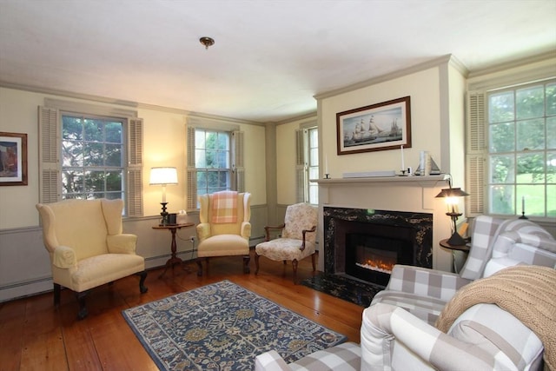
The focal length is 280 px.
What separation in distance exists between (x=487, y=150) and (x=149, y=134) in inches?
170

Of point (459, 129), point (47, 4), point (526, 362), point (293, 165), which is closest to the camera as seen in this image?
point (526, 362)

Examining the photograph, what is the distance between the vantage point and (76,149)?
365 centimetres

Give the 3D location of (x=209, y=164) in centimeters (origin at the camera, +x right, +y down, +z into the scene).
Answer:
(-119, -36, 484)

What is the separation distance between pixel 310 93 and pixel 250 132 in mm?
1856

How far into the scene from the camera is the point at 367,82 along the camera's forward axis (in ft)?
10.7

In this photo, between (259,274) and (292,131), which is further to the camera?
(292,131)

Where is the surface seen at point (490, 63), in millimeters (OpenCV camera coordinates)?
(2180, -1248, 2844)

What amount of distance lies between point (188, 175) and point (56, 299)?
2244 millimetres

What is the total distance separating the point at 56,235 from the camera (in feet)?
9.61

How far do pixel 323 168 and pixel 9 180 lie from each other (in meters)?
3.71

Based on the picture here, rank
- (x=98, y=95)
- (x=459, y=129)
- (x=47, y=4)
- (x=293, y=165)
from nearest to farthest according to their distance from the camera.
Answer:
(x=47, y=4)
(x=459, y=129)
(x=98, y=95)
(x=293, y=165)

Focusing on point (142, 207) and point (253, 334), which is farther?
point (142, 207)

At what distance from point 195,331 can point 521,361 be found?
2267 mm

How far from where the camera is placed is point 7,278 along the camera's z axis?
3100 millimetres

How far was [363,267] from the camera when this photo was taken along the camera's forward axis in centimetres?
349

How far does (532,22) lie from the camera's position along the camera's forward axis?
2115 mm

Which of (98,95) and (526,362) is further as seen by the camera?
(98,95)

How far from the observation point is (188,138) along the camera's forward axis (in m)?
4.45

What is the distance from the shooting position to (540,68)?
2.65 metres

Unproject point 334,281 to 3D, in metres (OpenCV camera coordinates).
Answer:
(0.69, 1.18, 3.40)

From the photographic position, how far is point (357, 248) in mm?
3584

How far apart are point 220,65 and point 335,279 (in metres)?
2.80
